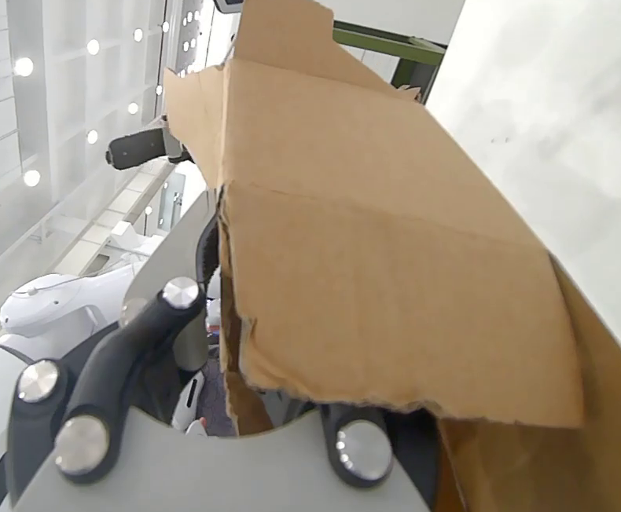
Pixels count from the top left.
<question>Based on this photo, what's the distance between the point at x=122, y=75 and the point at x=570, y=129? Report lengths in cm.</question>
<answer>It's about 705.9 centimeters.</answer>
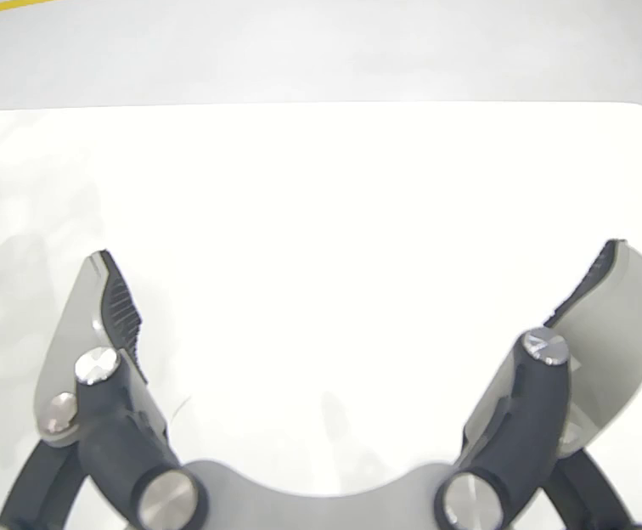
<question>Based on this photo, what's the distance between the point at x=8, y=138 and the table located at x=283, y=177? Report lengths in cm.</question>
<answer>It's about 39.4 centimeters.</answer>
